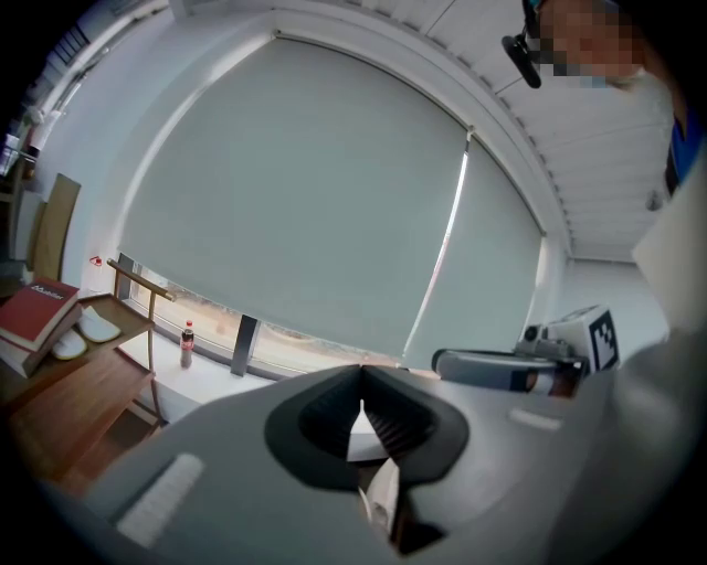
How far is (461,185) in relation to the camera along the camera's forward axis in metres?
0.928

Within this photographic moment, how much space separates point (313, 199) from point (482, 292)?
126.9 centimetres

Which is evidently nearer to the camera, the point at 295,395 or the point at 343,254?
the point at 295,395

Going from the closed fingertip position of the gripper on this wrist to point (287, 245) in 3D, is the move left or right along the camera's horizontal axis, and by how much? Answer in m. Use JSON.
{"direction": "left", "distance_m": 0.308}

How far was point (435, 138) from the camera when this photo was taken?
841mm

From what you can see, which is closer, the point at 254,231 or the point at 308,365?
the point at 254,231

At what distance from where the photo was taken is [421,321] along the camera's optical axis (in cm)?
91.6

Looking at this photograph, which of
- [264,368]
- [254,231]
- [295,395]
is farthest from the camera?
[264,368]

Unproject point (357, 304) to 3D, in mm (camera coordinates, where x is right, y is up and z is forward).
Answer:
(-5, -105, 783)

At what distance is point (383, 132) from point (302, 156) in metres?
0.485

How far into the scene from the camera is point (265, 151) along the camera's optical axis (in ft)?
1.885

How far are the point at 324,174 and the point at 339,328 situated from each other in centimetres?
72.2

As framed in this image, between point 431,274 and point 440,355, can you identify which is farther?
point 431,274

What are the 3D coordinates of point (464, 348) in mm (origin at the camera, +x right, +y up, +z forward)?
(792, -496, 1073)

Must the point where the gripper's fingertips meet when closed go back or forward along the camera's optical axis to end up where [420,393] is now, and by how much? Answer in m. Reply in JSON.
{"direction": "back", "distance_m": 0.048}

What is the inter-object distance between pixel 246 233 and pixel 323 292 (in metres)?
0.420

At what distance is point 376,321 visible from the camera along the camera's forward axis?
0.822 metres

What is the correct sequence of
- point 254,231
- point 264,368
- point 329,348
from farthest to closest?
point 329,348
point 264,368
point 254,231

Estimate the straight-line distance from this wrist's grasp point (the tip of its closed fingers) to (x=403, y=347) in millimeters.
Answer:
880

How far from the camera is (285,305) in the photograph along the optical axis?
0.685 m

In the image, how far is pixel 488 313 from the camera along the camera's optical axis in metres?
1.127

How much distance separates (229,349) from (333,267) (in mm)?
754

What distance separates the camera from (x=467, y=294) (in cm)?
101.9

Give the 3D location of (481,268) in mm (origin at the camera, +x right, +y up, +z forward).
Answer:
(886, 96, 1043)

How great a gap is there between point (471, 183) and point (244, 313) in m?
1.589

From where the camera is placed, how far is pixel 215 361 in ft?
2.201

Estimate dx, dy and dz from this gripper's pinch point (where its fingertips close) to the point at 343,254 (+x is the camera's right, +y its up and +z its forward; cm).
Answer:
(-7.8, 17.8, 63.0)
